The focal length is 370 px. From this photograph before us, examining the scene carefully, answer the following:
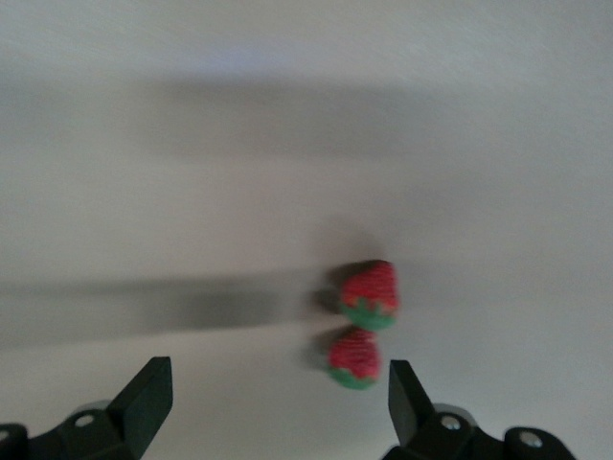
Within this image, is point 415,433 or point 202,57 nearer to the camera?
point 415,433

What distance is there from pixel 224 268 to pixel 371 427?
0.549 ft

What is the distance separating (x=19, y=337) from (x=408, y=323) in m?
0.216

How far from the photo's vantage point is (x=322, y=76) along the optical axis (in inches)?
6.58

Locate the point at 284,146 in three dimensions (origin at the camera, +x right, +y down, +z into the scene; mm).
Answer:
(-11, -41, 176)

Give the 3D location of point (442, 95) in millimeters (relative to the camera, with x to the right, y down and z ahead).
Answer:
(67, -68, 183)

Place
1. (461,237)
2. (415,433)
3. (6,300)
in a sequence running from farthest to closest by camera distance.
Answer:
(461,237)
(6,300)
(415,433)

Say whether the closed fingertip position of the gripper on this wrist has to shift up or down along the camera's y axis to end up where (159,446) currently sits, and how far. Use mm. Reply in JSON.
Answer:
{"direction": "down", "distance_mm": 72}

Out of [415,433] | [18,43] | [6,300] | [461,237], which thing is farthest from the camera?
[461,237]

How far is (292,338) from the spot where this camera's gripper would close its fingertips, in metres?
0.058

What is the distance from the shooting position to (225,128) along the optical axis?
0.547 ft

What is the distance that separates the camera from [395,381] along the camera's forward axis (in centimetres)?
13.6

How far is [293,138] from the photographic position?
17.6 cm

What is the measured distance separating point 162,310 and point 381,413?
0.170 meters

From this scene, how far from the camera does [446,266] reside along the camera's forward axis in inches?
8.95

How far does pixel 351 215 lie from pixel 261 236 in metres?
0.049

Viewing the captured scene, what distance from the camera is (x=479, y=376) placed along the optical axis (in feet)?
0.892

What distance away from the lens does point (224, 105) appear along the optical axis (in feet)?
0.534

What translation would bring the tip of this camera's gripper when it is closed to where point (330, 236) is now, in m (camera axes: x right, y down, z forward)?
(0.023, -0.057, 0.037)

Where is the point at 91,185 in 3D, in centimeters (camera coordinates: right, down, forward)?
(-9.6, -2.0, 16.3)

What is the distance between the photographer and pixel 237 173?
0.176 metres

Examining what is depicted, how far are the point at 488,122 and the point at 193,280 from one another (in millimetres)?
175

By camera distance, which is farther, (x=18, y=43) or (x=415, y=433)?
(x=18, y=43)

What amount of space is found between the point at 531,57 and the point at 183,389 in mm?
262

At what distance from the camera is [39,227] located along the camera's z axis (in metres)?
0.165

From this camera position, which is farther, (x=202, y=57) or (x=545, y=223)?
(x=545, y=223)

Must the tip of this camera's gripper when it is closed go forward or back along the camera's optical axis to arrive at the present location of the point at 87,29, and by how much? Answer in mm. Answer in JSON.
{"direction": "back", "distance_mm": 23}
